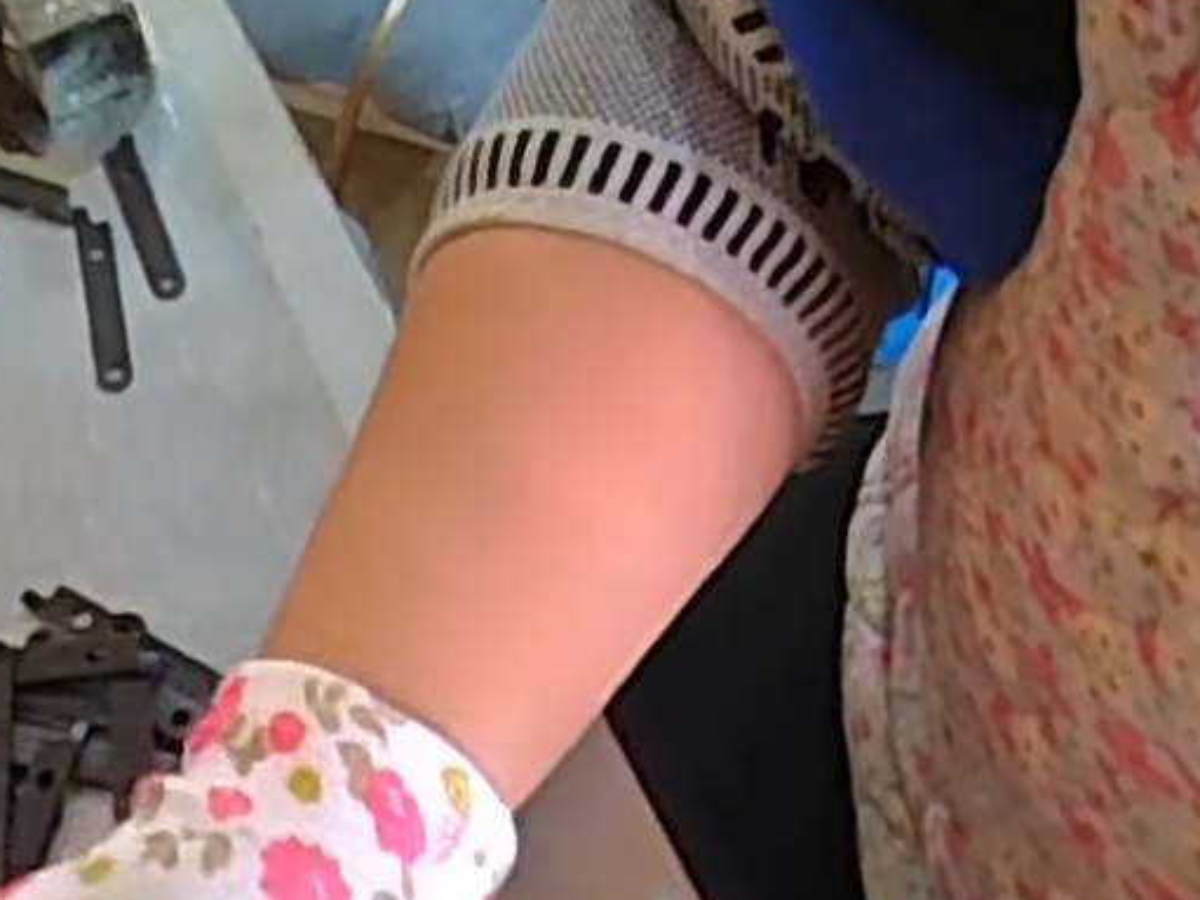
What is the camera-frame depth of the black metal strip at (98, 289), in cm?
44.7
